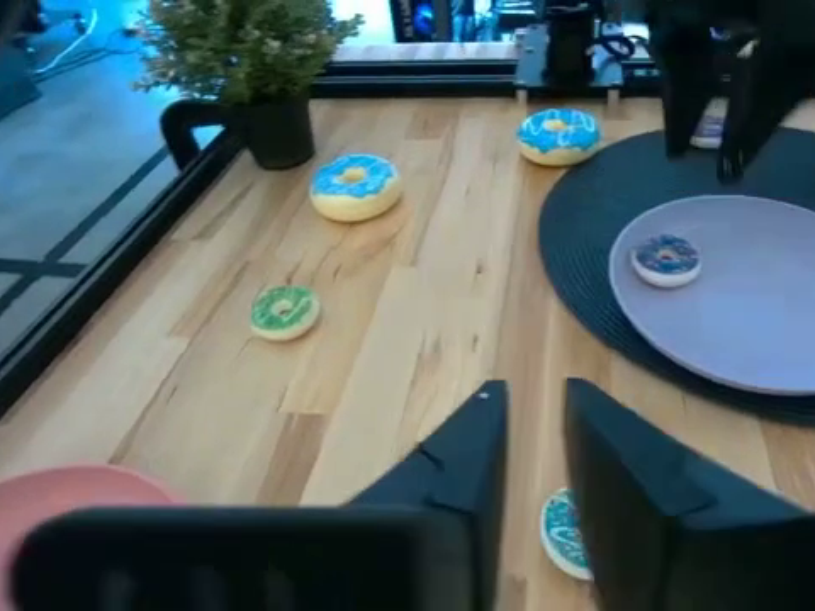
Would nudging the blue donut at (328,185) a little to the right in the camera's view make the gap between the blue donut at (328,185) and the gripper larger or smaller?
smaller
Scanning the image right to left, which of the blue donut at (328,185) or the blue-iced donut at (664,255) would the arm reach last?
the blue donut
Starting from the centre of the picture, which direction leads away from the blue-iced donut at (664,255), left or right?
left
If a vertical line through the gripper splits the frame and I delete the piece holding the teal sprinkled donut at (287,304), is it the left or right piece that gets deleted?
left
